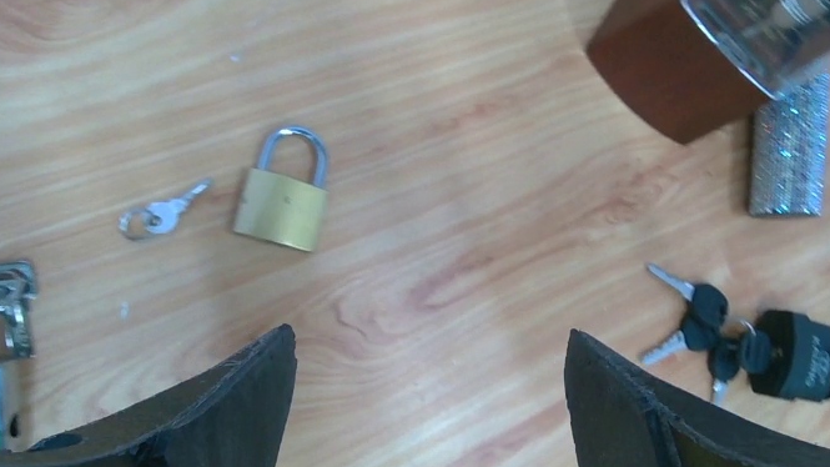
the padlock at column 283, row 201 how wide
Report lengths in millimetres. Return JSON.
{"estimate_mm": 35}
From the camera, how far is the key at column 710, row 305 in millimetres? Return JSON.
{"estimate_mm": 337}
Report the depth value at the glittery tube at column 788, row 185. Report lengths in millimetres. Return JSON.
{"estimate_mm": 331}
Could you estimate how far the padlock at column 283, row 201 is from the camera in millimetres? Return JSON.
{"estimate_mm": 249}
